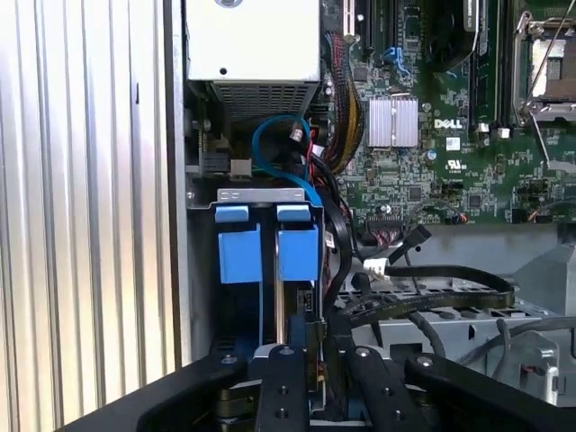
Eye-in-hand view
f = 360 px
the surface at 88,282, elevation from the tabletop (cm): 0
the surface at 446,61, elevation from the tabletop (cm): 7
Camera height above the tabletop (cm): 33
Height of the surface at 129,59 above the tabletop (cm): 0
